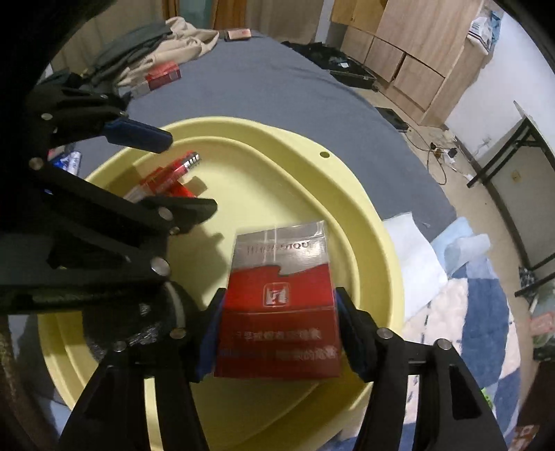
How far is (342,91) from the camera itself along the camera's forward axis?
251 mm

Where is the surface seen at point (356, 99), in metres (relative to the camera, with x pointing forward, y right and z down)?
(0.245, 0.107, -0.197)

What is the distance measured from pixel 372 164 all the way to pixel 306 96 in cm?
13.2

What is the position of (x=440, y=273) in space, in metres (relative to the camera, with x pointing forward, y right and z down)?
(0.150, 0.142, 0.032)

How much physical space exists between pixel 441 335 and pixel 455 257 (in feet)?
0.265

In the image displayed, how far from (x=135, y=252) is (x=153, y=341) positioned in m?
0.034

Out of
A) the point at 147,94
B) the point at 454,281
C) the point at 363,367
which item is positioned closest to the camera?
the point at 363,367

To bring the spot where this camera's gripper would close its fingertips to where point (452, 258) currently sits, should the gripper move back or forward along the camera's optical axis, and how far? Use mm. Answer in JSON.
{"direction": "forward", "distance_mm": 30}

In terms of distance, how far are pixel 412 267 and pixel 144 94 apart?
413 millimetres

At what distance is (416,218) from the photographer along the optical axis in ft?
0.582

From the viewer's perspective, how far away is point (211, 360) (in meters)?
0.072

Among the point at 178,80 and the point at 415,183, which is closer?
the point at 415,183

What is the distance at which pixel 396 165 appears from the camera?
0.203 meters

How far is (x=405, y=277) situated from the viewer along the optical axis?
0.148 m

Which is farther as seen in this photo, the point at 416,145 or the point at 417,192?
the point at 416,145

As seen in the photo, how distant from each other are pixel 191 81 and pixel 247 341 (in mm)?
340

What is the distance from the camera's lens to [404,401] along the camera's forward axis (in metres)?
0.039

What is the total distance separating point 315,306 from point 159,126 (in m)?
0.249

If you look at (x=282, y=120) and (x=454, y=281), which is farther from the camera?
(x=282, y=120)

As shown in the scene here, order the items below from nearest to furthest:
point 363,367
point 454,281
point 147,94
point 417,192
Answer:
point 363,367
point 454,281
point 417,192
point 147,94

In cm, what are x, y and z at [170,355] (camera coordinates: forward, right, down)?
(5.6, -3.7, 3.9)

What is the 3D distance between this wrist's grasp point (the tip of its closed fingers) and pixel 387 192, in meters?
0.141

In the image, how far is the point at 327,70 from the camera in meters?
1.029

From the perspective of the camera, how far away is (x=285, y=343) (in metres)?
0.081

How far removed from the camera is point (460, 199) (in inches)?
34.81

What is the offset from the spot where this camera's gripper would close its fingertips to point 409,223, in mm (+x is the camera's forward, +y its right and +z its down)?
(44, 119, -50)

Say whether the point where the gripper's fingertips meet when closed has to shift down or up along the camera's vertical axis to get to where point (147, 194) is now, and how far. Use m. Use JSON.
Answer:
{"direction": "up", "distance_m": 0.064}
